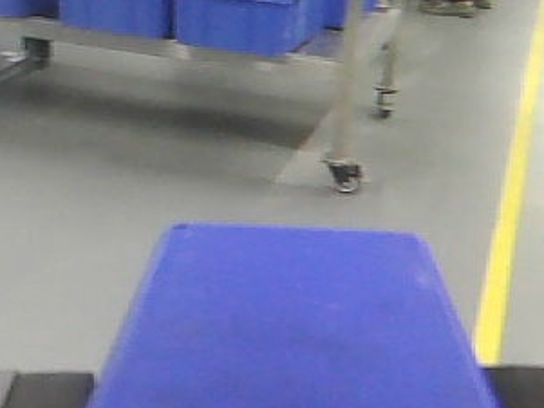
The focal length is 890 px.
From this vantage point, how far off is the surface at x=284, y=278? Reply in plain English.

The distance from the camera to the surface at x=284, y=278 is 11.3 cm.

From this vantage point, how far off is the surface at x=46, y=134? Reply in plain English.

The distance from the camera to the surface at x=46, y=134 is 271.9 cm.

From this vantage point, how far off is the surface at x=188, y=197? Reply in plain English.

The distance from the camera to the surface at x=188, y=197 is 239.1 cm.

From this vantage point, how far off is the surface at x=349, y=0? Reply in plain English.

The distance from the camera to the surface at x=349, y=0 is 226.2 cm.

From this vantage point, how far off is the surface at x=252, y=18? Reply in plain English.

The distance from the camera to the surface at x=252, y=18 is 227.4 cm.

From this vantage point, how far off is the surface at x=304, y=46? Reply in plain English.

The distance from the camera to the surface at x=304, y=46 is 246.0 cm.

